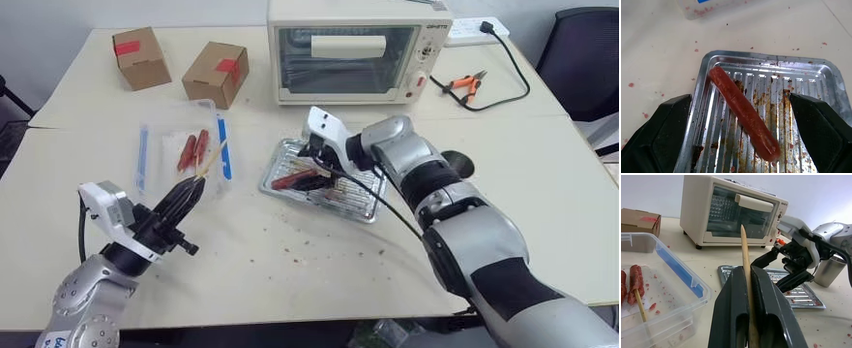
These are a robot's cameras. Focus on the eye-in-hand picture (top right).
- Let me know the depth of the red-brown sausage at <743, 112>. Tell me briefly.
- 4.8 in, roughly.
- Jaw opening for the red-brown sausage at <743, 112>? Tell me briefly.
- Looks like 0.7 in.
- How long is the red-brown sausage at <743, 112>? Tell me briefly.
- Looks like 3.9 in.
